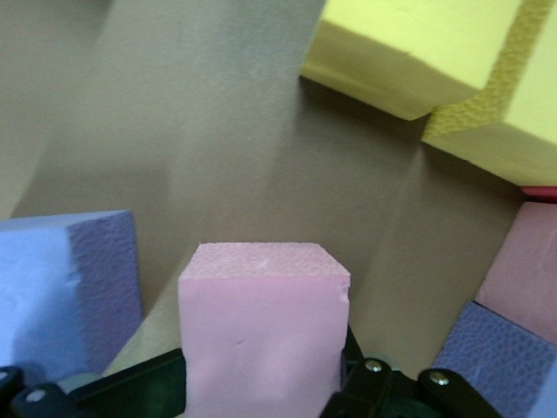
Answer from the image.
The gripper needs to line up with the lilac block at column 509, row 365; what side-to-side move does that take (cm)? 11.1 cm right, roughly.
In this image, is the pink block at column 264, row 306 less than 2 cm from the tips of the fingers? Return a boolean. false
